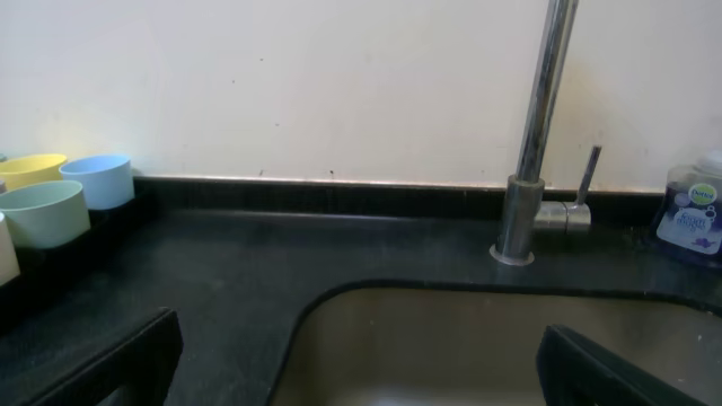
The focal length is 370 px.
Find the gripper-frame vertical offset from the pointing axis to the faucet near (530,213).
down 10.6 cm
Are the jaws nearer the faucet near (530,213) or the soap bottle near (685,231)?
the faucet
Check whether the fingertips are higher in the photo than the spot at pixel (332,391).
yes
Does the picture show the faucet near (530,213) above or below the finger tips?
above
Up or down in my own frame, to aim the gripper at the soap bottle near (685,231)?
down
